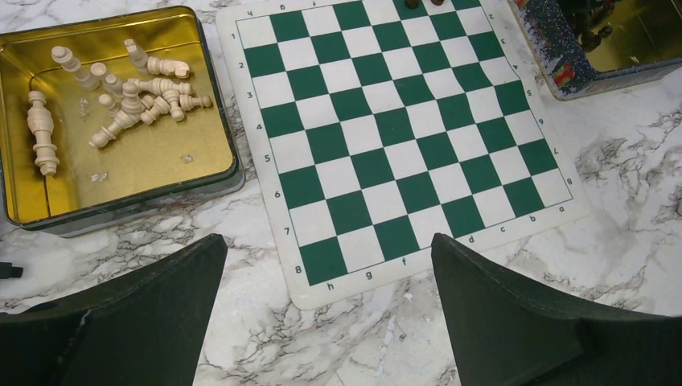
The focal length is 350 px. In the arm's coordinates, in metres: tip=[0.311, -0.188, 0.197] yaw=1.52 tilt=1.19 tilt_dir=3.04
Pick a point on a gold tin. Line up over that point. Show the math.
Gold tin: pixel (169, 165)
Going straight down, the gripper lands at: (310, 279)
Gap right in the image ≈ -0.136 m
Gap up in the image ≈ 0.103 m
Image right, in the arm's axes = (cos(yaw), sin(yaw)) = (cos(1.52), sin(1.52)) = (0.051, 0.999)
Image up, in the arm's axes = (-sin(yaw), cos(yaw)) = (-0.999, 0.051)
Move = gap right × image right + gap up × image up = -0.136 × (0.051, 0.999) + 0.103 × (-0.999, 0.051) = (-0.110, -0.131) m
Target = tip + move = (0.311, -0.188) + (-0.110, -0.131) = (0.201, -0.319) m
Distance to move = √((-0.110)² + (-0.131)²) = 0.171 m
Lined up before the move (within 0.02 m)? 0.171 ≥ 0.02, so no
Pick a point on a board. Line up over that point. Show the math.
Board: pixel (405, 148)
Going straight down, the gripper lands at: (310, 279)
Gap right in the image ≈ 0.095 m
Gap up in the image ≈ 0.134 m
Image right, in the arm's axes = (cos(yaw), sin(yaw)) = (cos(1.52), sin(1.52)) = (0.051, 0.999)
Image up, in the arm's axes = (-sin(yaw), cos(yaw)) = (-0.999, 0.051)
Move = gap right × image right + gap up × image up = 0.095 × (0.051, 0.999) + 0.134 × (-0.999, 0.051) = (-0.129, 0.102) m
Target = tip + move = (0.311, -0.188) + (-0.129, 0.102) = (0.182, -0.086) m
Distance to move = √((-0.129)² + 0.102²) = 0.164 m
Lined up before the move (within 0.02 m)? 0.164 ≥ 0.02, so no
